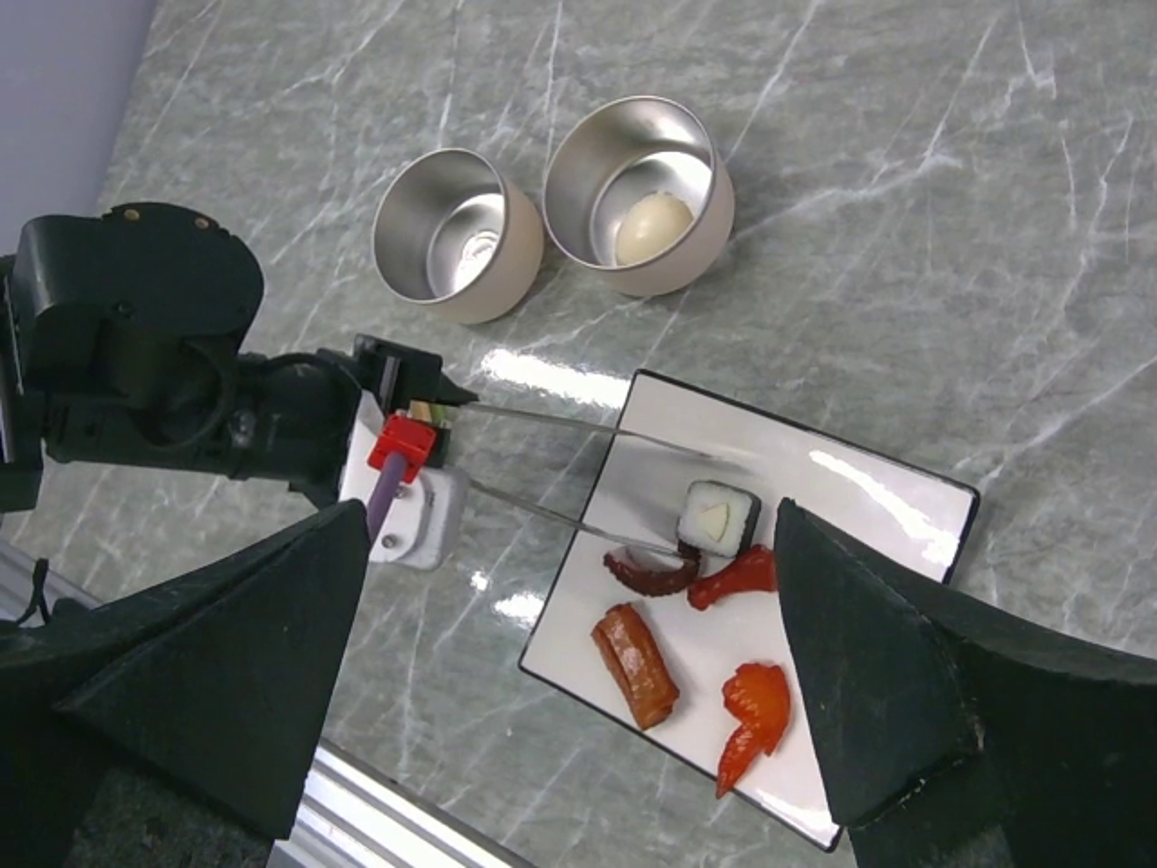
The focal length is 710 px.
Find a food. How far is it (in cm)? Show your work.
Position in the image: (628, 650)
Edges: (608, 609), (663, 719)
Size in the image = √((663 - 608)² + (719 - 609)²) = 123 px
Real size ≈ 7.3 cm
Depth = focal length × real size / size in the image = 710 × 7.3 / 123 = 42.1 cm
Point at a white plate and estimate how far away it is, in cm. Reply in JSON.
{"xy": [910, 514], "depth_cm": 39.3}
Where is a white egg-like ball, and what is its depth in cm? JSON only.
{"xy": [657, 217], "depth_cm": 45.5}
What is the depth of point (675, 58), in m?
0.514
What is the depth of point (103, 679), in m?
0.071
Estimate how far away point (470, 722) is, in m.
0.509
